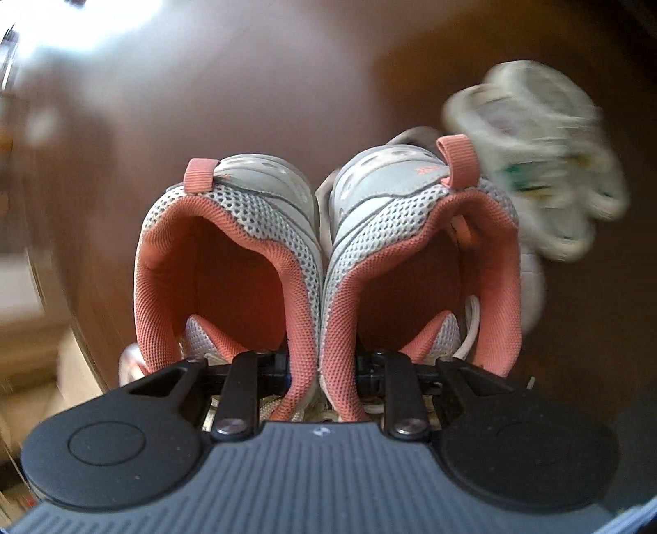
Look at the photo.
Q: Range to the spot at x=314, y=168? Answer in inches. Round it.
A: 17 inches
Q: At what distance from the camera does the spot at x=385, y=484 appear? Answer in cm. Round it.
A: 4 centimetres
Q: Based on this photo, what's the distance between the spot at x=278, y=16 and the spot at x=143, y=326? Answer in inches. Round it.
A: 23 inches
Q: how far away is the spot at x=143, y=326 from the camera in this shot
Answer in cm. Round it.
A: 11 centimetres
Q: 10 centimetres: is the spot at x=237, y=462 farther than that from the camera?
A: No
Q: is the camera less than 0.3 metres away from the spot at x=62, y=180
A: No
